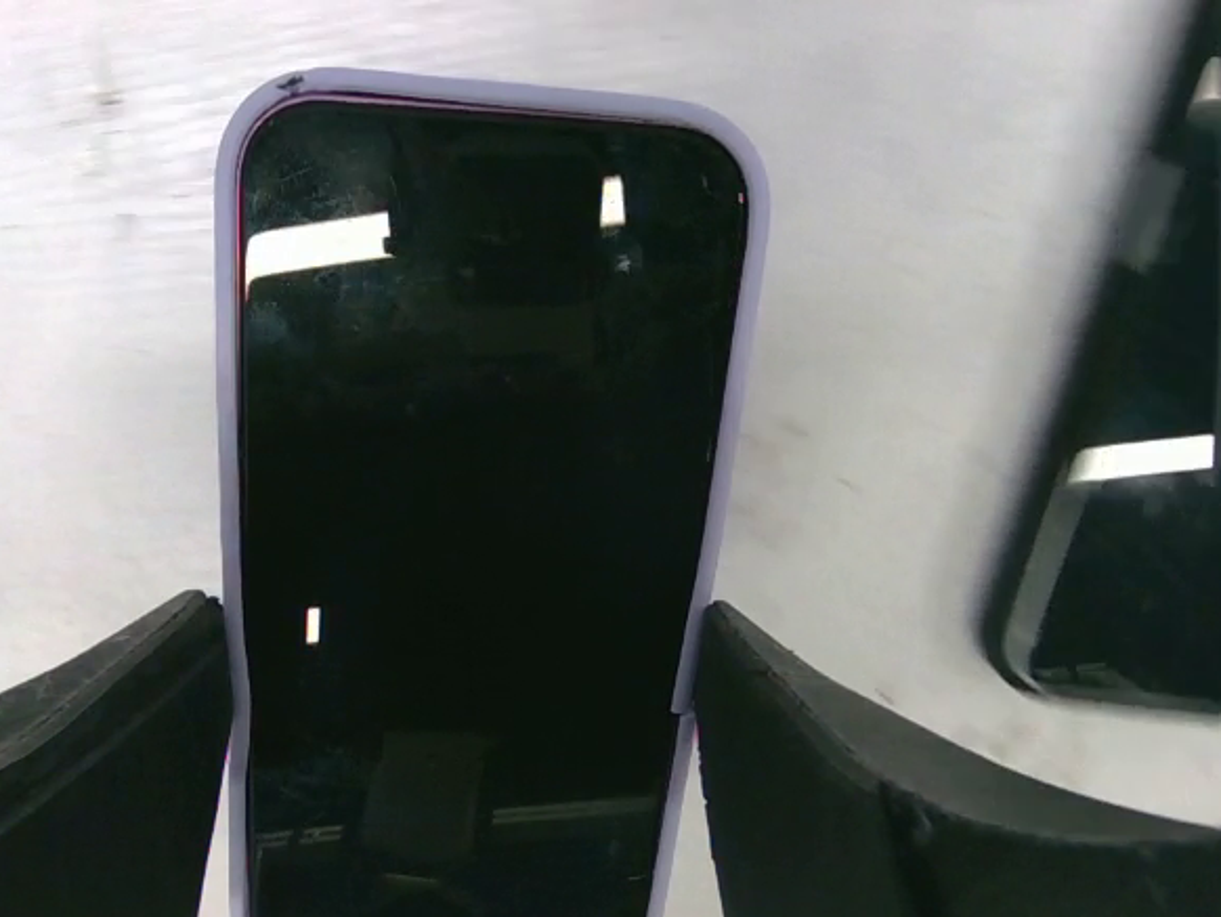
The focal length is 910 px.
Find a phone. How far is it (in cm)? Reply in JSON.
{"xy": [494, 236], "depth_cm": 12.0}
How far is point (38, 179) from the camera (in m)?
0.170
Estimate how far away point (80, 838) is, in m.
0.091
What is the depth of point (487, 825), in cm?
14.7
